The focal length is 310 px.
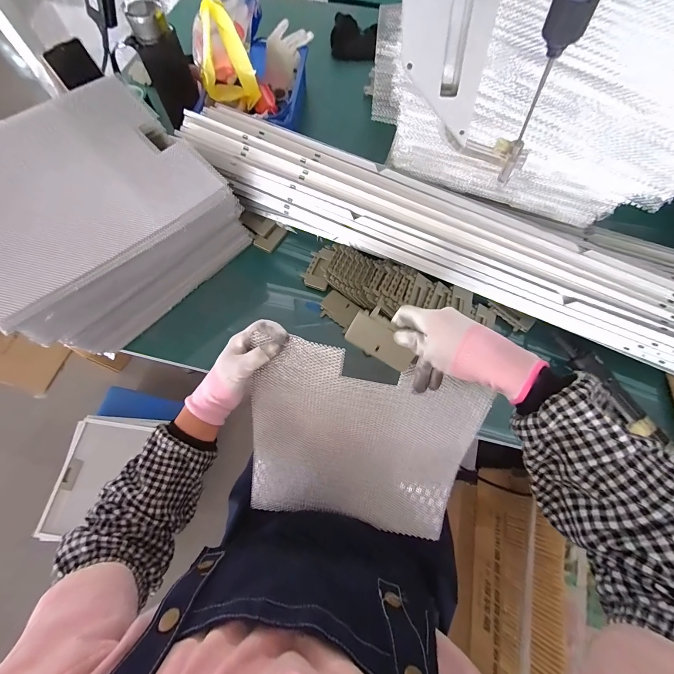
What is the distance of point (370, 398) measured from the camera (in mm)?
429

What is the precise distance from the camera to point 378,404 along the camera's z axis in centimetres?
43.3

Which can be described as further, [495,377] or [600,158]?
[600,158]

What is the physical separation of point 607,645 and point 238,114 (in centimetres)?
79.1

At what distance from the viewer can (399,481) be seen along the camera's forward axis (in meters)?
0.519

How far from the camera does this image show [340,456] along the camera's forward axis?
0.504 m

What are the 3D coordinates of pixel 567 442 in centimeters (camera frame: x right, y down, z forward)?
(19.7, 9.0, 26.7)

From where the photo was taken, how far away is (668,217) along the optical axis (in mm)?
740

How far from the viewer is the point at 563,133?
0.360m

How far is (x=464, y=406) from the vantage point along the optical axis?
41.6 cm

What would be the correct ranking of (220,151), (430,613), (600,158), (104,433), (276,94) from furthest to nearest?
(104,433) > (276,94) > (220,151) > (430,613) > (600,158)

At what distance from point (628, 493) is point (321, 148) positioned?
58.7 cm

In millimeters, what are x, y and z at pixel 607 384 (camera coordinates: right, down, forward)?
(415, 73, 480)

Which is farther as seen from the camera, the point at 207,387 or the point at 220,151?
the point at 220,151

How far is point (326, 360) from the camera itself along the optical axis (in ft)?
1.343

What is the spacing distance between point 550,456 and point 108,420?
1.208 m

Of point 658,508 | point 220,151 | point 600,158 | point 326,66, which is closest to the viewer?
point 658,508

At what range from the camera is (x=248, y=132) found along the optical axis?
1.765ft

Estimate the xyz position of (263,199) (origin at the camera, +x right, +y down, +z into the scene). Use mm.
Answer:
(-130, -243, 554)

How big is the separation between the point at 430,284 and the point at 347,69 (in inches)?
28.79

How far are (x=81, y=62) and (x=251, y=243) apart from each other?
0.435 meters

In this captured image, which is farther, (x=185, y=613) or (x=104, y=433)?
(x=104, y=433)

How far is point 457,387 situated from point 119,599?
1.336ft
